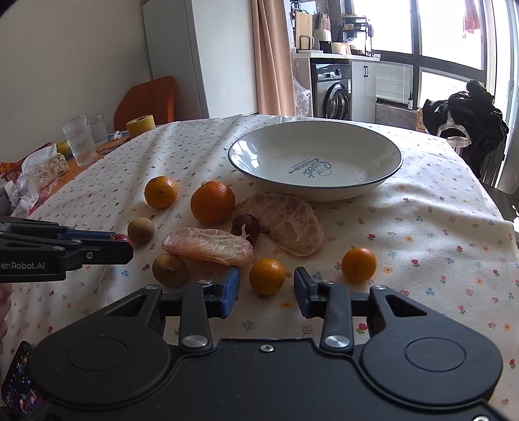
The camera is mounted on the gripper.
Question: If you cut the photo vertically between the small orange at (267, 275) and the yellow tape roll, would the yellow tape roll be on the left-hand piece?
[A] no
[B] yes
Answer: [B]

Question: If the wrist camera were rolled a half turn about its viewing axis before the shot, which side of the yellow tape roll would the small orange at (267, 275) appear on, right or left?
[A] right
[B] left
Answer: [B]

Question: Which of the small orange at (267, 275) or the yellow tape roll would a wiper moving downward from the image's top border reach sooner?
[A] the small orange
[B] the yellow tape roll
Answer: [B]

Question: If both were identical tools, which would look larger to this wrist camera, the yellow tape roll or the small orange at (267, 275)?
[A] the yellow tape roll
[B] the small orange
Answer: [B]

